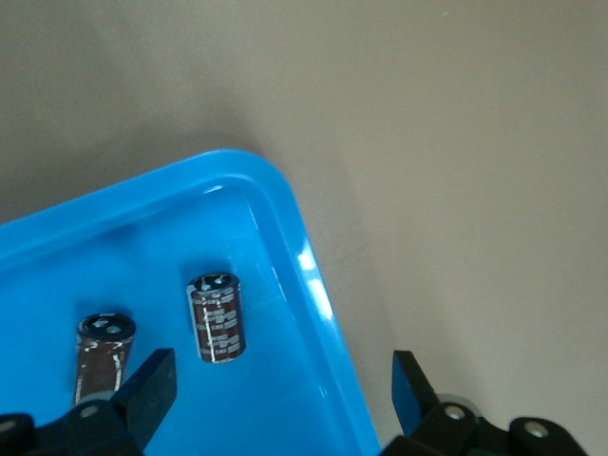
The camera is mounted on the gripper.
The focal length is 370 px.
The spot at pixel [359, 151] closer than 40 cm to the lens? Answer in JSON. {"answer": true}
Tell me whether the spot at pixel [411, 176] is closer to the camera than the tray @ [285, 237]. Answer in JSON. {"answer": false}
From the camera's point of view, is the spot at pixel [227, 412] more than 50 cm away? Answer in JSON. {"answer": false}
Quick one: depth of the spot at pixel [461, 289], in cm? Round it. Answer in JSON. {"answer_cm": 28}
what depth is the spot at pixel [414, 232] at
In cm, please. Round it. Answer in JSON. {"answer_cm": 26}
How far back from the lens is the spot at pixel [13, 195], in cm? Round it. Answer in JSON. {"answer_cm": 19}
